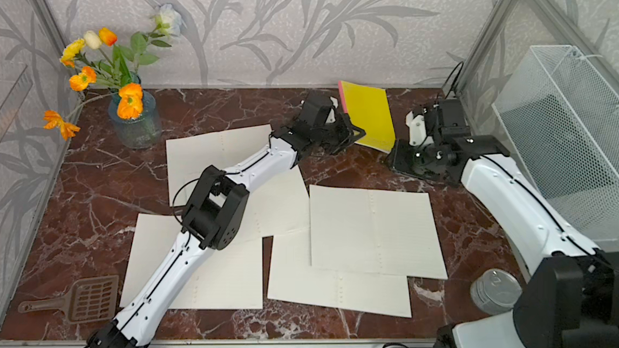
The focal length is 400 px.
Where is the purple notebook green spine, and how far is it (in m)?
(380, 231), 0.929 m
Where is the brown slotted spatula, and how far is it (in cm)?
(108, 287), 84.7 cm
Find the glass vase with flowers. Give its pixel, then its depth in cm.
(103, 63), 95.9 cm
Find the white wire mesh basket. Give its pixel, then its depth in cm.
(613, 187), 60.7 cm
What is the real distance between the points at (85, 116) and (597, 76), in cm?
121.3
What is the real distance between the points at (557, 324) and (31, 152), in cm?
108.0
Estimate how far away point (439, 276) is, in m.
0.863
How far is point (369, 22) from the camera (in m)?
1.111
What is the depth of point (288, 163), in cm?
81.3
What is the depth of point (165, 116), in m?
1.162
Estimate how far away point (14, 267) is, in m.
0.934
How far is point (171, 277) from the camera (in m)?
0.678
